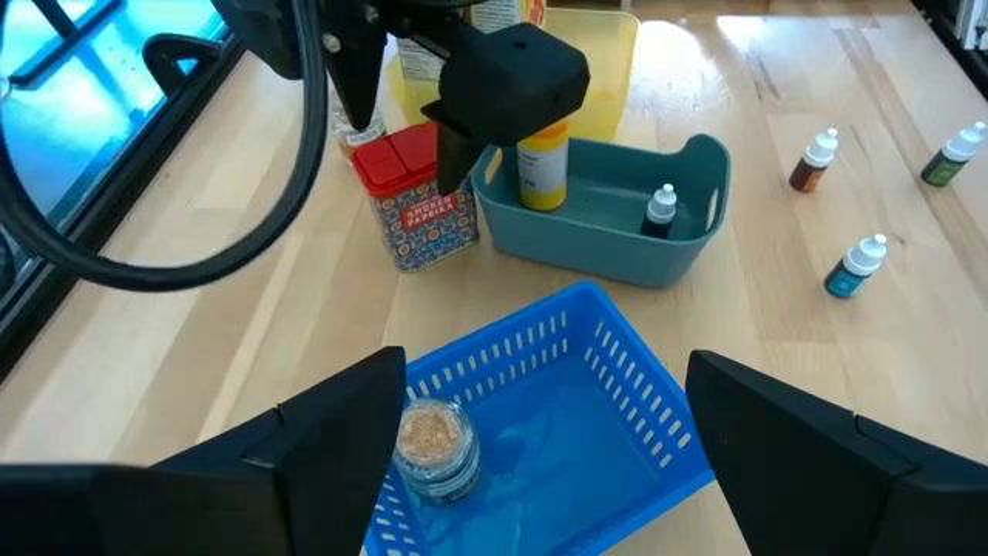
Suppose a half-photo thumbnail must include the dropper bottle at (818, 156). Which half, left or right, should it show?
right

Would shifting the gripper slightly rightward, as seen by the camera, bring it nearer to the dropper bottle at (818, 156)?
yes

